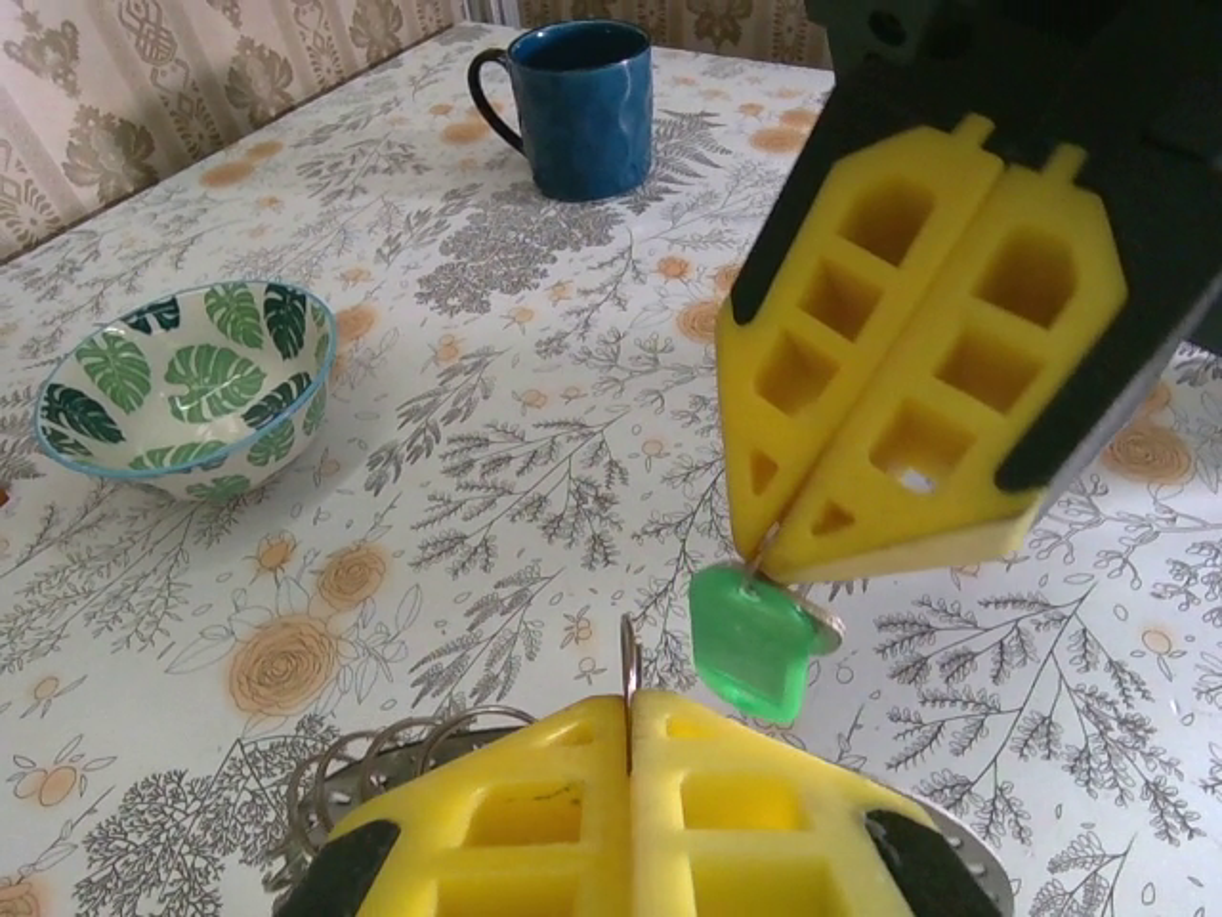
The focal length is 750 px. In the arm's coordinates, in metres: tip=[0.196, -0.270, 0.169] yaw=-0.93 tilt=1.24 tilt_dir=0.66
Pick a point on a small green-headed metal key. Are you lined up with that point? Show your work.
Small green-headed metal key: at (753, 639)
Spot straight below the gripper: below the image
Offset right in the image ≈ 0.018 m
Offset up in the image ≈ 0.019 m
Image right, in the arm's axes = (cos(yaw), sin(yaw)) = (cos(-0.93), sin(-0.93)) = (0.598, -0.802)
Image up, in the arm's axes = (-sin(yaw), cos(yaw)) = (0.802, 0.598)
Move = offset right * image right + offset up * image up = 0.018 * (0.598, -0.802) + 0.019 * (0.802, 0.598) = (0.026, -0.003) m
New position = tip + move = (0.196, -0.270) + (0.026, -0.003) = (0.222, -0.273) m
Distance to move = sqrt(0.026^2 + (-0.003)^2) = 0.026 m
Lined up (within 0.02 m)? 0.026 >= 0.02, so no
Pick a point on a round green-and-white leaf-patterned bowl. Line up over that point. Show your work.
Round green-and-white leaf-patterned bowl: at (210, 375)
Spot straight below the gripper: below the image
Offset right in the image ≈ -0.210 m
Offset up in the image ≈ 0.242 m
Image right, in the arm's axes = (cos(yaw), sin(yaw)) = (cos(-0.93), sin(-0.93)) = (0.598, -0.802)
Image up, in the arm's axes = (-sin(yaw), cos(yaw)) = (0.802, 0.598)
Move = offset right * image right + offset up * image up = -0.210 * (0.598, -0.802) + 0.242 * (0.802, 0.598) = (0.069, 0.313) m
New position = tip + move = (0.196, -0.270) + (0.069, 0.313) = (0.265, 0.043) m
Distance to move = sqrt(0.069^2 + 0.313^2) = 0.321 m
Lined up already (within 0.02 m)? 0.321 >= 0.02, so no
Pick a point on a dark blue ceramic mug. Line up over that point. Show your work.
Dark blue ceramic mug: at (590, 146)
Spot straight below the gripper: below the image
Offset right in the image ≈ -0.025 m
Offset up in the image ≈ 0.418 m
Image right, in the arm's axes = (cos(yaw), sin(yaw)) = (cos(-0.93), sin(-0.93)) = (0.598, -0.802)
Image up, in the arm's axes = (-sin(yaw), cos(yaw)) = (0.802, 0.598)
Move = offset right * image right + offset up * image up = -0.025 * (0.598, -0.802) + 0.418 * (0.802, 0.598) = (0.320, 0.270) m
New position = tip + move = (0.196, -0.270) + (0.320, 0.270) = (0.516, 0.000) m
Distance to move = sqrt(0.320^2 + 0.270^2) = 0.419 m
Lined up already (within 0.02 m)? 0.419 >= 0.02, so no
